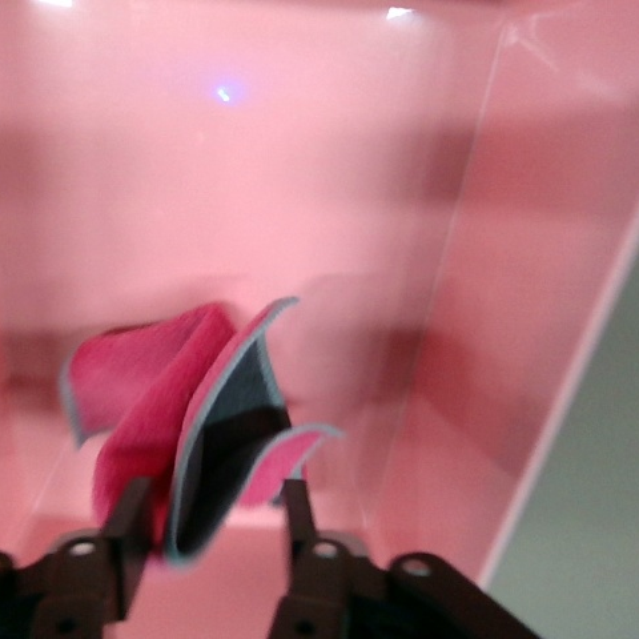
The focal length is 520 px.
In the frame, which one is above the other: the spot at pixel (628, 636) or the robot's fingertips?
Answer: the robot's fingertips
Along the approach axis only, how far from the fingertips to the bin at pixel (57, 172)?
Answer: roughly 0.079 meters
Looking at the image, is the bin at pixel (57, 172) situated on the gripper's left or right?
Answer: left
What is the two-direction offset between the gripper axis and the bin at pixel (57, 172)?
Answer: left: 0.076 meters / up: 0.118 meters
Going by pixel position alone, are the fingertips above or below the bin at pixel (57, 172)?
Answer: below
